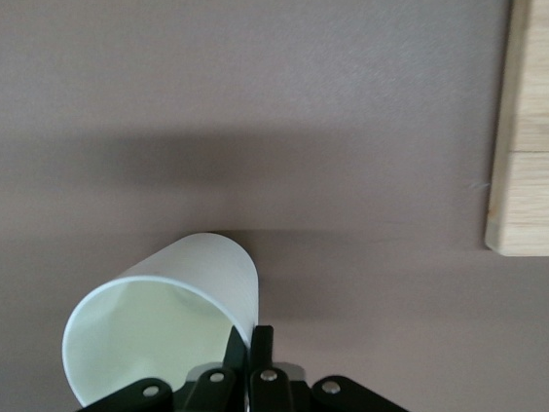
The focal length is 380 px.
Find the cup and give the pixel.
column 164, row 324
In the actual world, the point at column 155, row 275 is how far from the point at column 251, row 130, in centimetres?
9.6 cm
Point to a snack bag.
snack bag not visible
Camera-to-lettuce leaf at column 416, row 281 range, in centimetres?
no lettuce leaf visible
